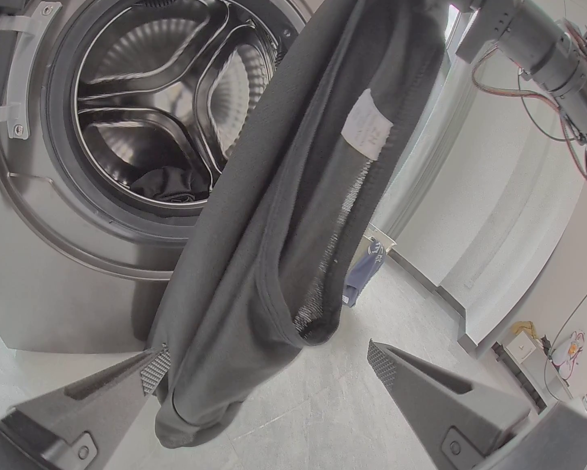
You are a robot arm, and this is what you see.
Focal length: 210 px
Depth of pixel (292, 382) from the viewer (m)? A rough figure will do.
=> 0.48 meters
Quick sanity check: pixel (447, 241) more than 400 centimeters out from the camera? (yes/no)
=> No
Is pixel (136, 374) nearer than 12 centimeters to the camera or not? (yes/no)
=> Yes
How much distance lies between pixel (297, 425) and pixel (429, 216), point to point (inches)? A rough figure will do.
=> 93 inches
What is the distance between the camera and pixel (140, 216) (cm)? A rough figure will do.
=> 21 centimeters
